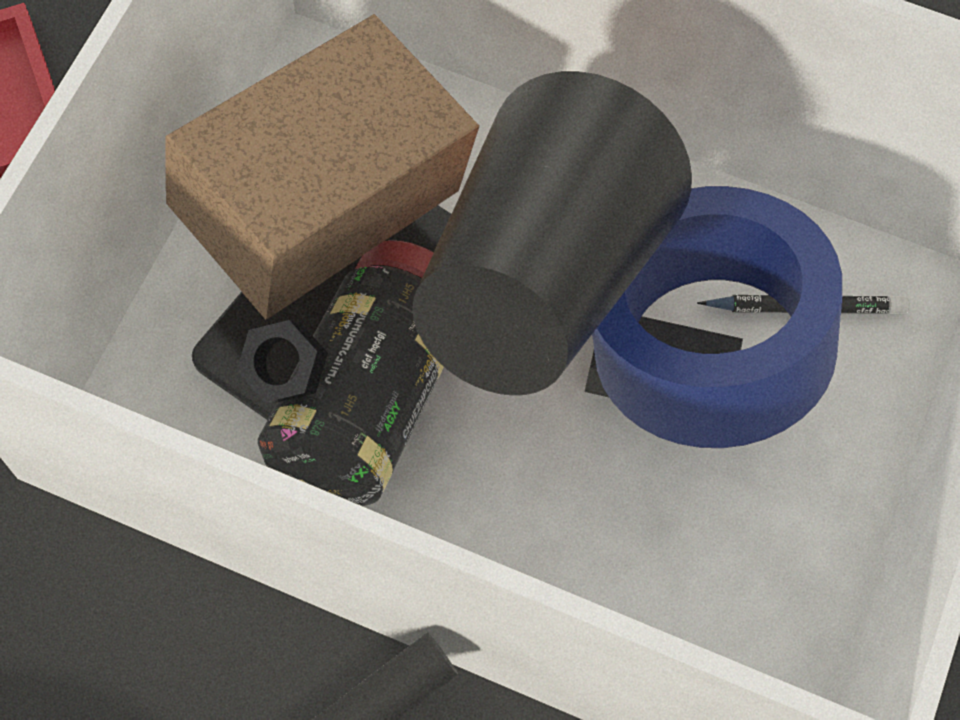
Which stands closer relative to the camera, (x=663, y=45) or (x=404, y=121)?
(x=404, y=121)

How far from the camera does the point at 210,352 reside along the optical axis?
75.0 centimetres

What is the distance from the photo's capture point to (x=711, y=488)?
0.737 meters

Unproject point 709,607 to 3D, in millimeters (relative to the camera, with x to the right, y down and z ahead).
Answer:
(107, 115, 715)

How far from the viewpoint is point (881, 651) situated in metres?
0.629

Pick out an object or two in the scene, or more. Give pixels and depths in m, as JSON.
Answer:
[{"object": "pen", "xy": [847, 307], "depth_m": 0.767}]

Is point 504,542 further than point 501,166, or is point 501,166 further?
point 504,542

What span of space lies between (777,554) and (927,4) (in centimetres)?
33.4

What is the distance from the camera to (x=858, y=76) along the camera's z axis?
691 millimetres

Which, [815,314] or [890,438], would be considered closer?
[815,314]

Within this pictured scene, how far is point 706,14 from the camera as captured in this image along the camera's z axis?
0.695 meters

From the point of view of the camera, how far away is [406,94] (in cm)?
69.0

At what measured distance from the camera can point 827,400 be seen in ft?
2.480

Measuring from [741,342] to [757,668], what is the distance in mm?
153

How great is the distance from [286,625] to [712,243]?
26.3 centimetres

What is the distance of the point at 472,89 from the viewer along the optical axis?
0.821 metres

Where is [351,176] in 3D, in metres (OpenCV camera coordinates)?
(-0.056, -0.080, 0.667)

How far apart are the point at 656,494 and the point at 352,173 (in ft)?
0.700
